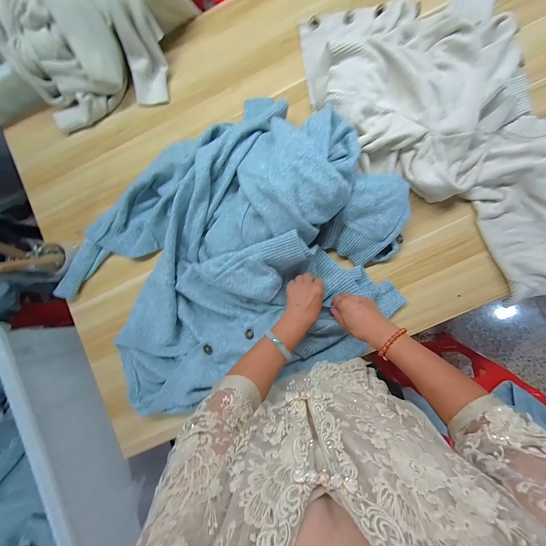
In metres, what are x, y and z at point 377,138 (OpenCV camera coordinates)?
(0.240, -0.307, 0.536)

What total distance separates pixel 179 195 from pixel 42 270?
0.396 metres

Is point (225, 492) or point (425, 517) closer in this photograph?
point (425, 517)

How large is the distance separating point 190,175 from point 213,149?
8.3 centimetres

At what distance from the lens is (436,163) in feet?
1.677

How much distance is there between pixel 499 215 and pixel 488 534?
23.52 inches

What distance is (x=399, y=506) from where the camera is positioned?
0.177m

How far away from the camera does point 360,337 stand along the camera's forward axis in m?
0.418

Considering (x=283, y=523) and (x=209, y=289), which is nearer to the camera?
(x=283, y=523)

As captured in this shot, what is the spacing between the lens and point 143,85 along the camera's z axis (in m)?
0.614

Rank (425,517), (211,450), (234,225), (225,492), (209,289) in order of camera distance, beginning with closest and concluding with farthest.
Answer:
(425,517) → (225,492) → (211,450) → (234,225) → (209,289)

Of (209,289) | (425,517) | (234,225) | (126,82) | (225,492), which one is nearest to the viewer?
(425,517)

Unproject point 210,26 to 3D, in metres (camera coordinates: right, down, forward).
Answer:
(-0.168, -0.660, 0.628)

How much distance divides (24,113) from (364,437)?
47.82 inches

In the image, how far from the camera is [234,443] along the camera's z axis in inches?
10.95

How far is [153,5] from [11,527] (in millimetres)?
1510

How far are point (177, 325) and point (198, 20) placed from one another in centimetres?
81.0

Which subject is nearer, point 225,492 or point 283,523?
point 283,523

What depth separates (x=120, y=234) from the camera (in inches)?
24.06

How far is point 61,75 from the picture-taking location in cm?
60.1

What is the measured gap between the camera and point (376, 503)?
0.185 m

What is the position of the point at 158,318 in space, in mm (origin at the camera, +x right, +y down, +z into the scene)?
(-284, 114, 578)

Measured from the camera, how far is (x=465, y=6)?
1.912 ft
